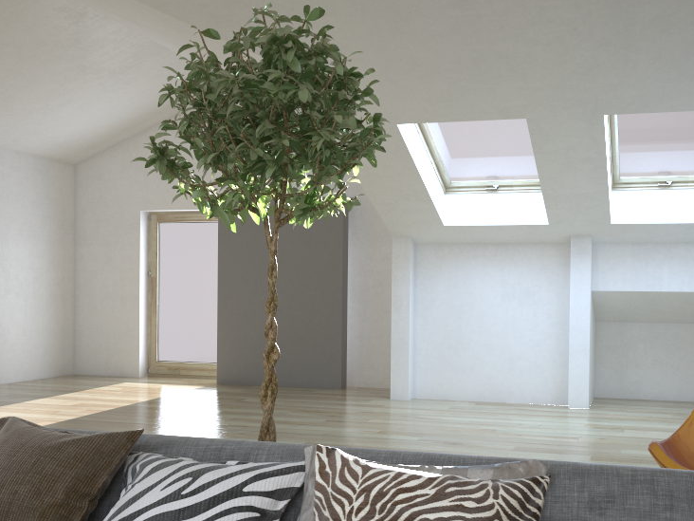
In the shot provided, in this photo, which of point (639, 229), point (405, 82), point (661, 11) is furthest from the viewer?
point (639, 229)

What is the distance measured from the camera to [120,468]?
94.5 inches

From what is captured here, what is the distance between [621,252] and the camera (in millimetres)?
8245

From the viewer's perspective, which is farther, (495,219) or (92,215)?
(92,215)

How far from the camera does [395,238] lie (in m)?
8.87

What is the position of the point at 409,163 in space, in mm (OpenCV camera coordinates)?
(550, -846, 7436)

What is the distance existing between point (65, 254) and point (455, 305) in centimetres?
541

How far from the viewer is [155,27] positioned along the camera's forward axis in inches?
292

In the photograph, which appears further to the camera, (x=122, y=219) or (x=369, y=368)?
(x=122, y=219)

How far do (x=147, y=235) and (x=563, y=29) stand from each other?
7095mm

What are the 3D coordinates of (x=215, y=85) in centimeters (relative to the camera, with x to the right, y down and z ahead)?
(-41, -54, 271)

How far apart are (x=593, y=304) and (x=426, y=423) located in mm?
2607

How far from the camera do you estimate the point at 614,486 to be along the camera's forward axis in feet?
6.47

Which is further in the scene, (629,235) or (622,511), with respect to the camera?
(629,235)

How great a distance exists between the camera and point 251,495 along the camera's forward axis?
6.81ft

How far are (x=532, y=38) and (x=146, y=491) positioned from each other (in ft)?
14.6

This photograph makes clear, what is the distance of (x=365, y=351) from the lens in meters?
10.0

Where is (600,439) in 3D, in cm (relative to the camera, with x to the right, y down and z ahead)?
(196, 139, 634)

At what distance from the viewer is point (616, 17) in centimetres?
535

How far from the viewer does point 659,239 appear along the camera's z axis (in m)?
8.07

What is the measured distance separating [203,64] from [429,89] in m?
3.71

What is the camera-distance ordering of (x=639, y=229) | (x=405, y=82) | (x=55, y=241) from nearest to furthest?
(x=405, y=82) → (x=639, y=229) → (x=55, y=241)

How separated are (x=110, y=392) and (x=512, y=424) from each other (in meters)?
4.59
